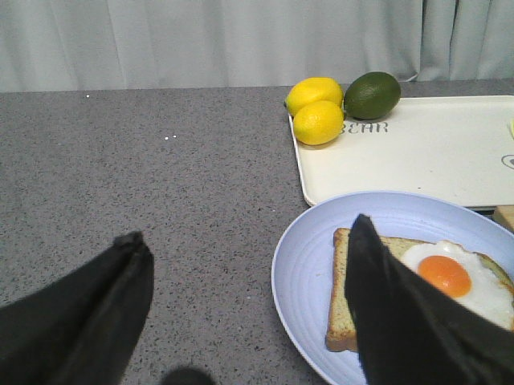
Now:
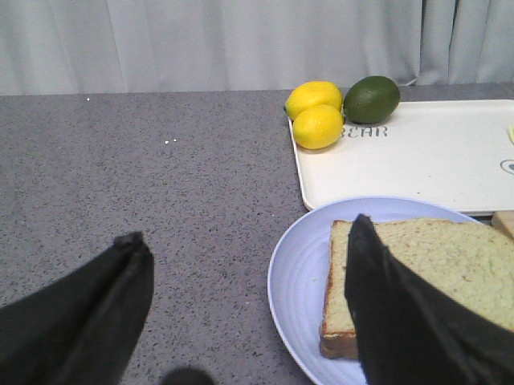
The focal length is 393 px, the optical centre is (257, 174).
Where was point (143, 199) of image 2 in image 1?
[143, 195]
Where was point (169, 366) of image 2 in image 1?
[171, 361]
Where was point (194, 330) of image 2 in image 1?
[196, 325]
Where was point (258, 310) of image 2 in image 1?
[259, 304]
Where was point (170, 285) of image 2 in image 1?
[171, 280]
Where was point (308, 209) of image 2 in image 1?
[309, 205]
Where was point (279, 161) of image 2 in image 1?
[280, 157]
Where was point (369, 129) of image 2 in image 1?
[370, 125]
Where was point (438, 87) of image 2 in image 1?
[439, 82]
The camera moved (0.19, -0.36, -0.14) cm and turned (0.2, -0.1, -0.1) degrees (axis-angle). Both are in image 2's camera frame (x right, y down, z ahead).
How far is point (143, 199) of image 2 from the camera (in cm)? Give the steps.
Match in image 1: (143, 195)
Lens distortion: small
Corrected for the turn = (143, 195) rotated by (-0.2, 0.1, 0.1) degrees = (144, 196)
Shift in y = 196 - 199 = -3 px, too small to triangulate
Depth by eye ~ 46.1 cm
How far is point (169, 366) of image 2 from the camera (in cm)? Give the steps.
Match in image 1: (171, 361)
Lens distortion: small
Corrected for the turn = (171, 361) rotated by (-0.2, 0.1, 0.1) degrees = (171, 362)
Shift in y = 362 - 366 = -4 px, too small to triangulate
Depth by eye ~ 29.4 cm
